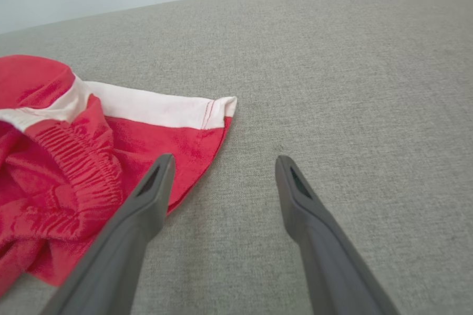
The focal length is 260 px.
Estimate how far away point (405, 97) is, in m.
0.18
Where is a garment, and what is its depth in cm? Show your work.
Location: (1, 150)
Opposite edges: (35, 276), (71, 70)
Apparent span = sqrt((71 - 35)**2 + (276 - 70)**2) = 209 px
True span ~ 11.7 cm
Depth = focal length * true span / apparent span = 260 * 11.7 / 209 = 14.6 cm
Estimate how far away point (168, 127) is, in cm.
17.0
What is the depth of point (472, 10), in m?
0.25
